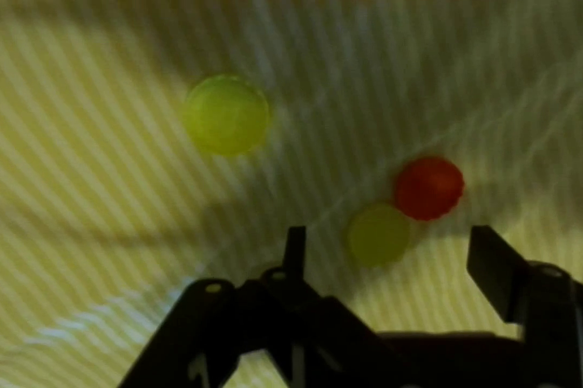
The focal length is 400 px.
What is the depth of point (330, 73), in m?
0.155
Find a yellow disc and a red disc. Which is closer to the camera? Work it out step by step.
Yellow disc: pixel (226, 115), depth: about 15.3 cm
Red disc: pixel (430, 185), depth: about 17.8 cm
Compare the depths: 15.3 < 17.8
Closer to the camera: yellow disc
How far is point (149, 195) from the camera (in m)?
0.163
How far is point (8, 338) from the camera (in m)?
0.180
